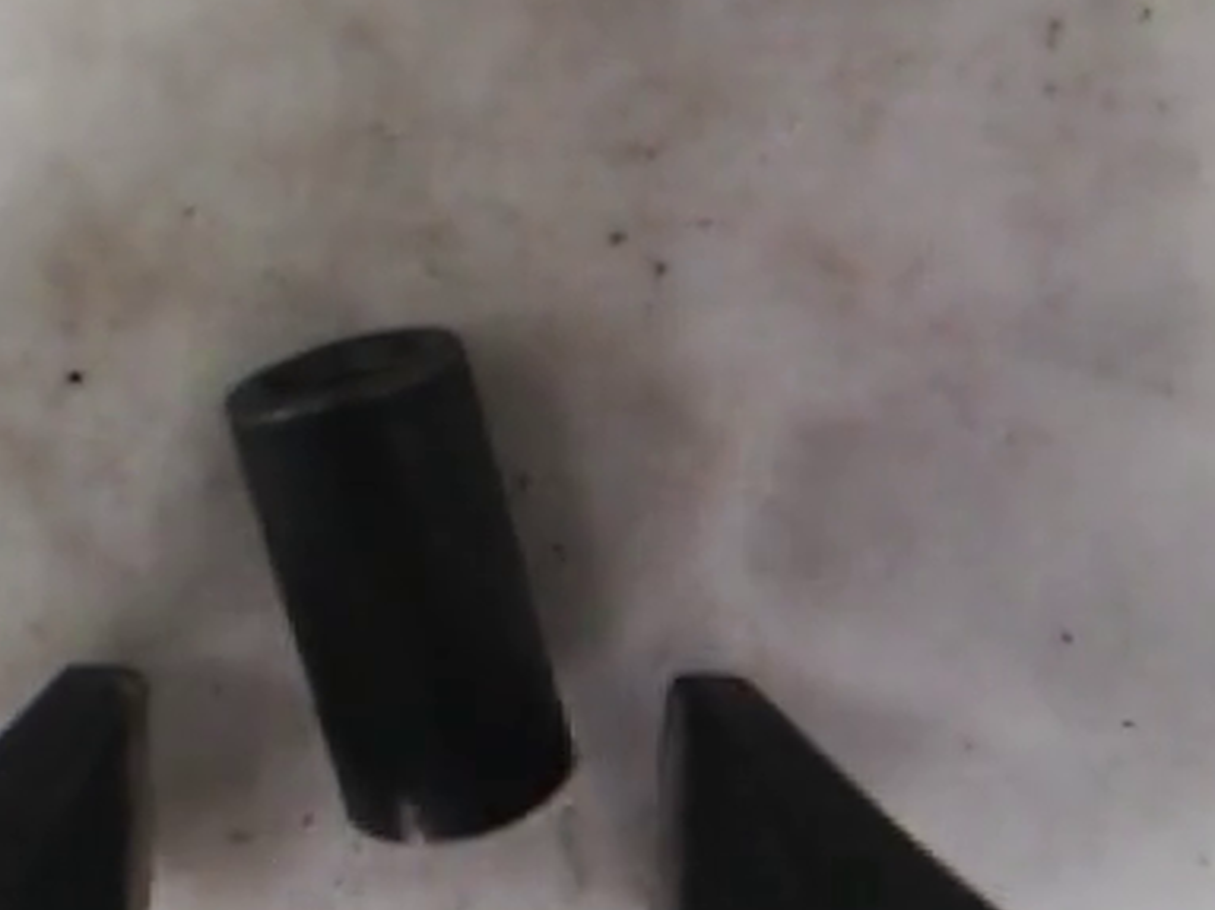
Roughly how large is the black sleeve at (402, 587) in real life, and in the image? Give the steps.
True span ≈ 3.6 cm
Endpoints: (335, 344), (472, 836)
Span in the image = √((472 - 335)² + (836 - 344)²) = 511 px
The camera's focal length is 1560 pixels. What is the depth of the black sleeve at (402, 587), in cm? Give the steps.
Distance from the camera = focal length · true span / span in the image = 1560 · 3.6 / 511 = 11.0 cm
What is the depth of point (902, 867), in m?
0.085
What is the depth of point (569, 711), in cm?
12.5
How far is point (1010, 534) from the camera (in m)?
0.121
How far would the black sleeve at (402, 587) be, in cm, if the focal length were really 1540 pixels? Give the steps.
Distance from the camera = focal length · true span / span in the image = 1540 · 3.6 / 511 = 10.8 cm
